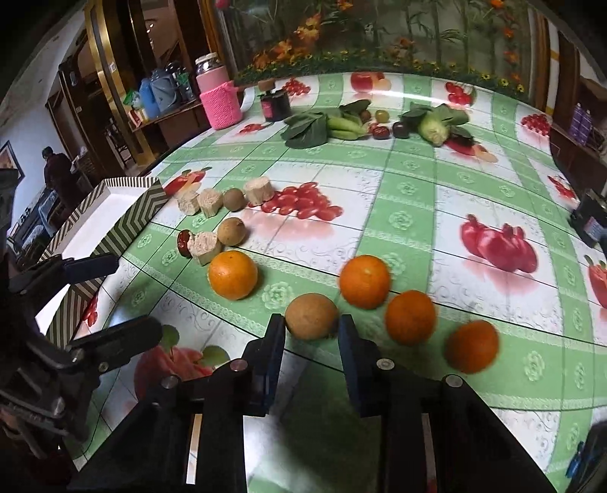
pixel (354,131) camera distance	28 cm.
pixel (219,391)-to-pixel (473,210) depth gap	12 cm.
camera-nearest of pixel (322,354) and pixel (303,217)	Pixel (322,354).
camera-nearest of pixel (430,336) and pixel (472,104)	Pixel (430,336).
line length pixel (354,131) to pixel (473,210)	19 cm.
